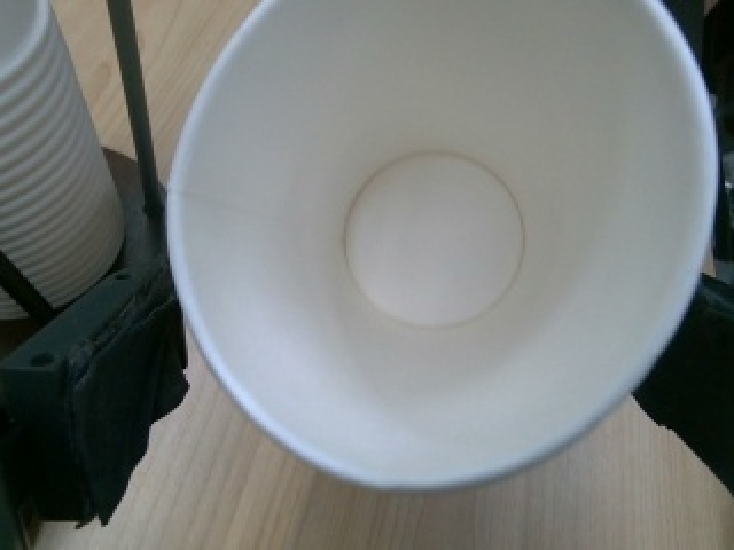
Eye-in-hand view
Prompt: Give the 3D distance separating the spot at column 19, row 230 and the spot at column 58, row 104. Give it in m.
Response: 0.04 m

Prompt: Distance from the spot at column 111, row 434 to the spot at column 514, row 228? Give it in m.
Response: 0.09 m

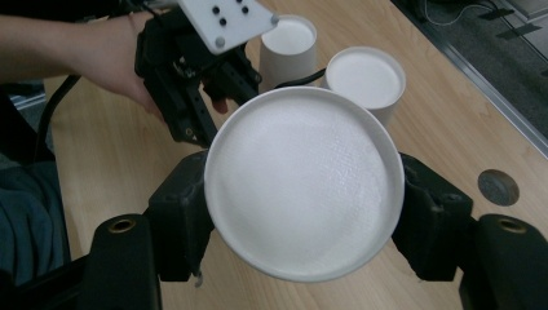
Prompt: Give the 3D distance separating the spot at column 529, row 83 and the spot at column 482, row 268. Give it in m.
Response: 1.63 m

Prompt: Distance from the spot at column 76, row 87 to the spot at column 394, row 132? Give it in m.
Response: 0.49 m

